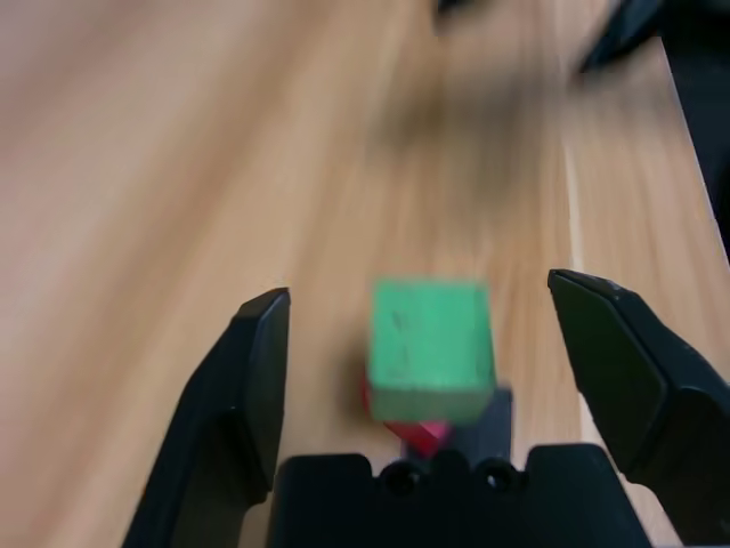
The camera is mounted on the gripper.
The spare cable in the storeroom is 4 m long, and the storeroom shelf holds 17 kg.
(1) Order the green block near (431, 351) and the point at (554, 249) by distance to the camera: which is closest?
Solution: The green block near (431, 351).
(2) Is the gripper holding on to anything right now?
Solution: No, its jaws look open
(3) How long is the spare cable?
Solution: The spare cable is 4 m long.
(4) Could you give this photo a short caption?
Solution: A green block sits between the open jaws of a black gripper above a wooden surface.
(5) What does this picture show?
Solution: It's a slightly blurry view past a gripper's black fingers, with a green block between them, something red and something dark beneath it, and a wood-grain surface below.
